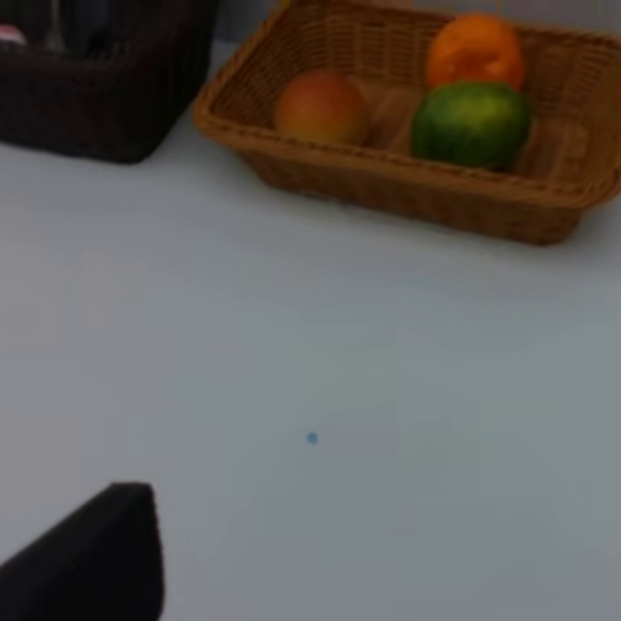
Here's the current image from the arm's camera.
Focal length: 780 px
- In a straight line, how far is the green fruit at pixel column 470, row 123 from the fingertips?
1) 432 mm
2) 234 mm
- 1
